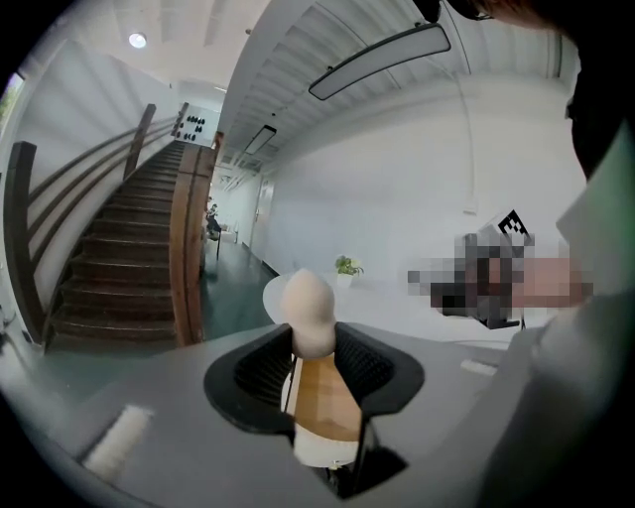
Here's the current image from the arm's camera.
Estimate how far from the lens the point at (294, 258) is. approx. 212.2 cm
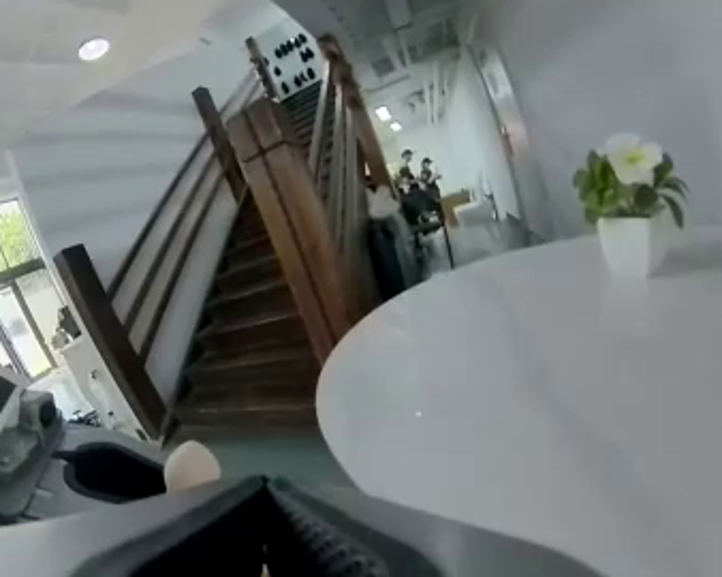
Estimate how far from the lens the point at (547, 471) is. approx. 17.0 cm
